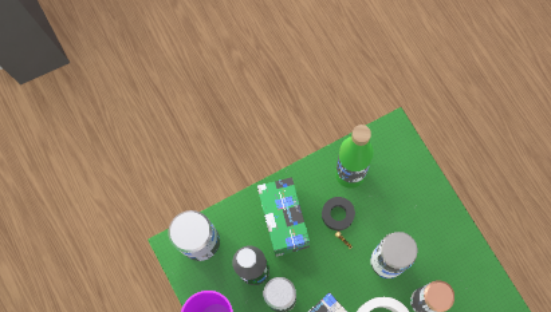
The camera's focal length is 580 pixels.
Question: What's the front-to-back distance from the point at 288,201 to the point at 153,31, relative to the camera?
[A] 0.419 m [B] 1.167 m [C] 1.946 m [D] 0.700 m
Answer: B

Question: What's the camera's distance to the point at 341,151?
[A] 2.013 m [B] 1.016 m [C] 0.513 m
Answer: B

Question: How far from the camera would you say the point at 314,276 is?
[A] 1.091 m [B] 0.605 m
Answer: A

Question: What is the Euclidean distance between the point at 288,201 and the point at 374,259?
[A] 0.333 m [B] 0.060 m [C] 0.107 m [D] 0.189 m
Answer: D

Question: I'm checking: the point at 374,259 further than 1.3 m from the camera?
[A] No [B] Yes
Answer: A

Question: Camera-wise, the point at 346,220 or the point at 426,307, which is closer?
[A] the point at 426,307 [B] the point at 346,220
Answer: A

